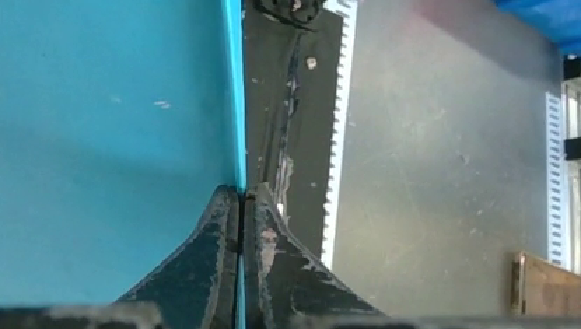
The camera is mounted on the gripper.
[request] Tell me how far it is between the spot at (x=410, y=118) and the spot at (x=363, y=53). Measure in centimeters. Roughly is fine. Reply in plain English.
[reply] The distance is about 9 cm.
[request] Tell me the distance from the viewpoint to the spot at (x=164, y=52). Measure in centimeters. Roughly is fine. Reply in plain English.
[reply] That's 13 cm.
[request] Which is at a greater distance from the camera, the spot at (x=224, y=13) or the spot at (x=504, y=269)? Reply in plain English.
[reply] Probably the spot at (x=504, y=269).
[request] the spot at (x=532, y=17) vs the spot at (x=363, y=53), which is further away
Reply in plain English.
[reply] It would be the spot at (x=532, y=17).
[request] What's the distance from my viewpoint to the spot at (x=382, y=224) (centimeters)? Roughly is fine. Reply in plain English.
[reply] It's about 59 cm away.
